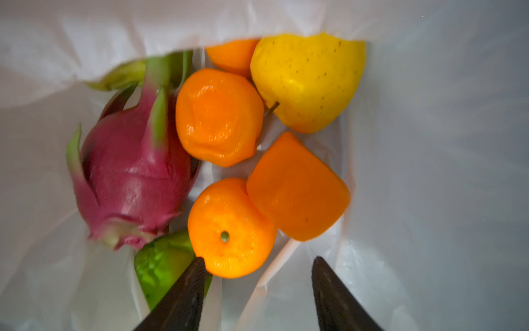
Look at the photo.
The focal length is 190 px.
If your gaze crosses the photo side to side and lands on the yellow fruit at (305, 71) earlier than the dragon fruit at (133, 173), which edge is it heading toward, left or right?
Answer:
left
After turning the picture upside down, would the yellow fruit at (305, 71) end up nearer the bottom edge than the dragon fruit at (133, 173)?
Answer:
yes
From the camera's view, is the claim 'the dragon fruit at (133, 173) is not left of the yellow fruit at (305, 71)' mistaken?
Answer:
yes
